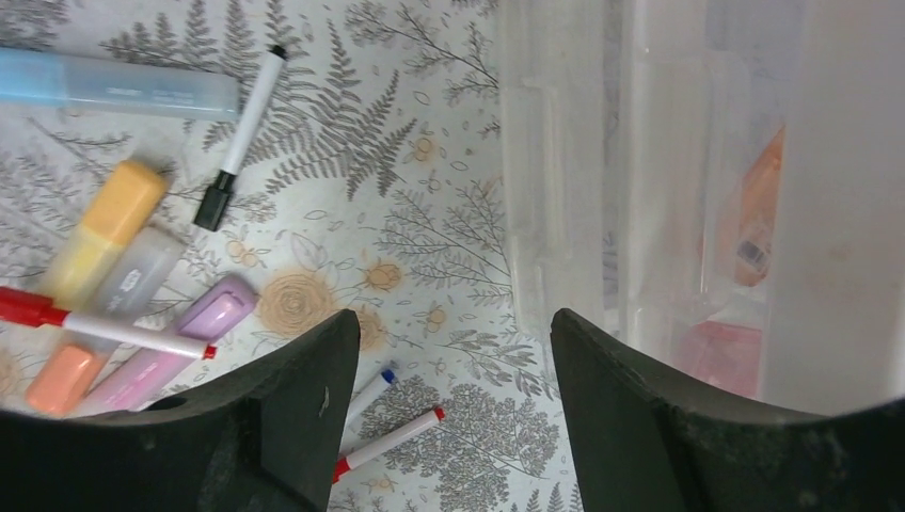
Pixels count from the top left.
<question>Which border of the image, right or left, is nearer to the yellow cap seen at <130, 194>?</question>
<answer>left</answer>
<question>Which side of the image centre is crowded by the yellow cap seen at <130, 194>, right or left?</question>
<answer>left</answer>
